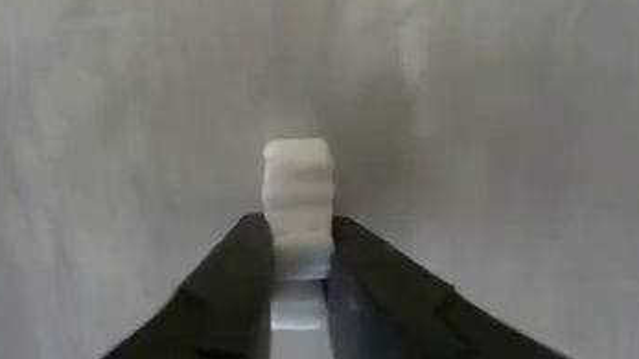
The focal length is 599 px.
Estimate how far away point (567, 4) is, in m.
0.10
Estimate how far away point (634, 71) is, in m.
0.10
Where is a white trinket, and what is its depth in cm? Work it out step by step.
Pixel: (293, 201)
Edges: (298, 138), (298, 330)
Apparent size = 330 − 138 = 192 px
True size ≈ 3.4 cm
Depth = focal length × true size ÷ apparent size = 599 × 3.4 ÷ 192 = 10.6 cm
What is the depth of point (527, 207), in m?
0.11
